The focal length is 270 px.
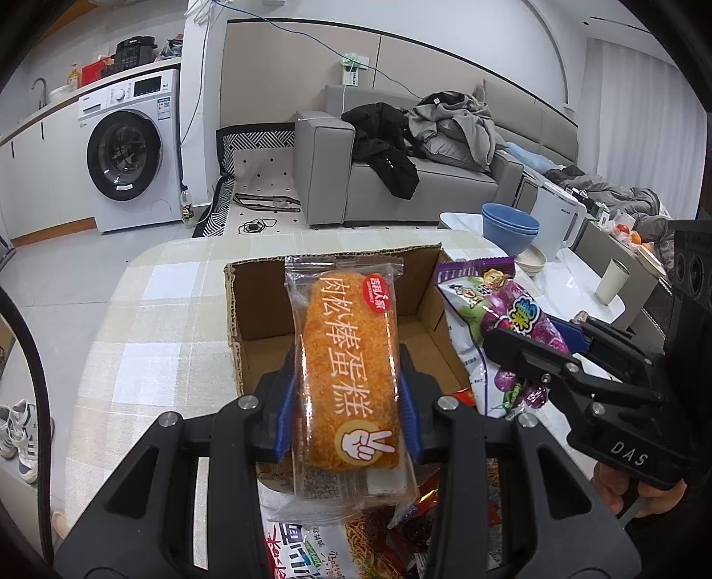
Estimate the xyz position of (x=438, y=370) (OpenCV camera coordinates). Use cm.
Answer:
(11.9, 12.0, 33.6)

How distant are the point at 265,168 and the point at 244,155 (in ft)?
0.78

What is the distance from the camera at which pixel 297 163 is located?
1873mm

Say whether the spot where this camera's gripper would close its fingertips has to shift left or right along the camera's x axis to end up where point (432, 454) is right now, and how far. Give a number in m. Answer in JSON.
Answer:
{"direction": "right", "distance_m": 0.025}

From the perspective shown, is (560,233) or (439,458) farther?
(560,233)

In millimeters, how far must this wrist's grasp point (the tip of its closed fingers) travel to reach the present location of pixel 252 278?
167

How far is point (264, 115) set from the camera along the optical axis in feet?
6.77

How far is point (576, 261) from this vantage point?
1001 mm

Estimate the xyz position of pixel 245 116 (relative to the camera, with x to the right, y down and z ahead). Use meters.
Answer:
(-0.931, -1.480, 2.015)

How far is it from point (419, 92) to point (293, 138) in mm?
1401

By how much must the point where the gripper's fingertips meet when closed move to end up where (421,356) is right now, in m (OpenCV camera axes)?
(0.098, 0.067, 0.220)

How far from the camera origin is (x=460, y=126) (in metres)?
1.77

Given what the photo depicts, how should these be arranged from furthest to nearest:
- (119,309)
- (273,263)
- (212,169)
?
(212,169)
(119,309)
(273,263)

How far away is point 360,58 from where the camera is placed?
194.4cm

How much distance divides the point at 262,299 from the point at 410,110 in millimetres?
2414

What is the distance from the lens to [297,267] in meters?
0.14

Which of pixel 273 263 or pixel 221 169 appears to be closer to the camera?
pixel 273 263

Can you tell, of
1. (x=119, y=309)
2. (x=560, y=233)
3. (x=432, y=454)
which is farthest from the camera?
(x=560, y=233)

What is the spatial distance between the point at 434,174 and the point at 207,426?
183.6cm

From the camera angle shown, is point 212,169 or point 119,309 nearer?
point 119,309

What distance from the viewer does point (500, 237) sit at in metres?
0.76

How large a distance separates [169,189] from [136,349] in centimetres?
164.2

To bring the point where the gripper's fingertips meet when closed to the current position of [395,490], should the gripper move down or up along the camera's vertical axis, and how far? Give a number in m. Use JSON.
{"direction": "down", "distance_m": 0.052}

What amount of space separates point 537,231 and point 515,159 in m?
1.72

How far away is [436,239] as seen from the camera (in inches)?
26.01

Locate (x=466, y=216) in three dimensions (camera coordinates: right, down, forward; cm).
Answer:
(51.5, -28.1, 110.8)

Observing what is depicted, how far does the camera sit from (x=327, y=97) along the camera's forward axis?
2024mm
